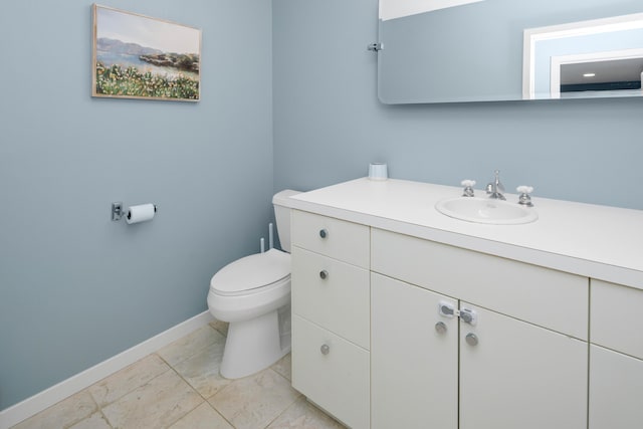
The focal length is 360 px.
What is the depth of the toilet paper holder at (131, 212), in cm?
175.2
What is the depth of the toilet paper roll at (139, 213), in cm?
176.0
